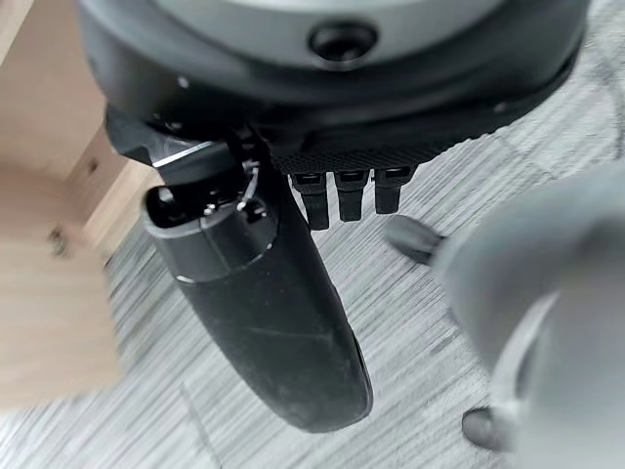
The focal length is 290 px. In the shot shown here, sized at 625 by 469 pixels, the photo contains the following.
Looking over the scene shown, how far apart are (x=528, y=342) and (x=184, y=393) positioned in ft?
2.778

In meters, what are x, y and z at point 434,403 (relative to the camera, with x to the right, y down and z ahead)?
(0.219, 0.283, 0.526)

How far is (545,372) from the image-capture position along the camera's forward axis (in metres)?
0.127

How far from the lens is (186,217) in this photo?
0.066 meters

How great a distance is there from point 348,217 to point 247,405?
2.202ft

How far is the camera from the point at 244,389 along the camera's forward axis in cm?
69.9

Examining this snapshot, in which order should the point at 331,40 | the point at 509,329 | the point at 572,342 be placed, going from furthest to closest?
the point at 509,329
the point at 572,342
the point at 331,40

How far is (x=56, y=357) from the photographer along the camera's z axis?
2.363 ft

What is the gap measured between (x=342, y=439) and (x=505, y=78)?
0.683 m

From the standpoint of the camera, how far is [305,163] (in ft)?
0.228

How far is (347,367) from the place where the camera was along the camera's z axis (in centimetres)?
7.9

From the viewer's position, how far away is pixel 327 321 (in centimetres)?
7.2

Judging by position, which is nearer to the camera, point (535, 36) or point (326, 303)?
point (535, 36)

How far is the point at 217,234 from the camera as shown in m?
0.056

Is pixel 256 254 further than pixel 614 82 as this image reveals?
No

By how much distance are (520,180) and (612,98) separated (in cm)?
18.4

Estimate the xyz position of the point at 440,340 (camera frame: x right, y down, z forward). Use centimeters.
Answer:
(23.5, 17.4, 53.5)

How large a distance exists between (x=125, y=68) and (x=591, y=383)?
0.171m

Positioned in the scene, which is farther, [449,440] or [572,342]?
[449,440]

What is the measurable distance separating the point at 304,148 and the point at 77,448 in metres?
1.370

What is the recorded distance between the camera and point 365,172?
0.375 feet

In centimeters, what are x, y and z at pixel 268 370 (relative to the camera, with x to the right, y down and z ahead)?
(-1.1, 3.2, 7.4)

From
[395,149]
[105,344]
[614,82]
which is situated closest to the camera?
[395,149]
